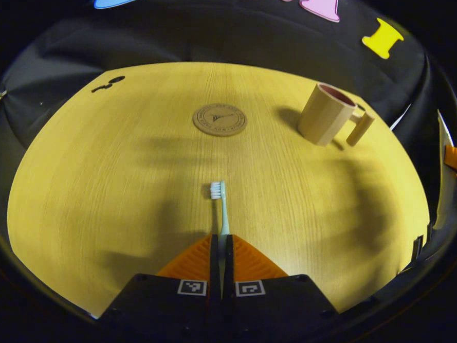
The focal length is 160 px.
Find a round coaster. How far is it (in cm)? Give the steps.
Location: (220, 120)
Edges: (193, 119), (246, 119)
Apparent size = 246 - 193 = 53 px
True size ~ 9.5 cm
Depth = focal length * true size / apparent size = 160 * 9.5 / 53 = 28.7 cm
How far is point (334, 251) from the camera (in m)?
0.151
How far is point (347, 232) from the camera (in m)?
0.166
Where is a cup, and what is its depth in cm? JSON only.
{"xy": [330, 107], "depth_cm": 18.4}
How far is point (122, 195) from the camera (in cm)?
18.3
